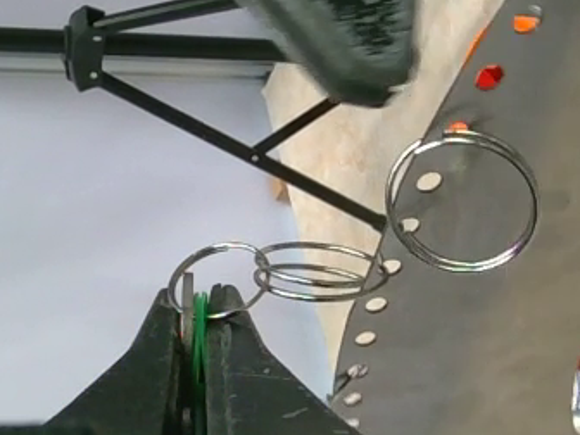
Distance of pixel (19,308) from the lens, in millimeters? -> The estimated depth of pixel (19,308) from the camera is 789 mm.
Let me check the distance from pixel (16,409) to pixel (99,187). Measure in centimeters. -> Measured point to point, pixel (16,409) and pixel (99,187) are 28.7 cm apart.
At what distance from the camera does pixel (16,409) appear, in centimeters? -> In this image, the depth of pixel (16,409) is roughly 73.5 cm.
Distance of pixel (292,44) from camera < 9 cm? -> nope
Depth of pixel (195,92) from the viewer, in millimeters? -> Measured from the camera, pixel (195,92) is 1005 mm away.
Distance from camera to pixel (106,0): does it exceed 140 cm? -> nope
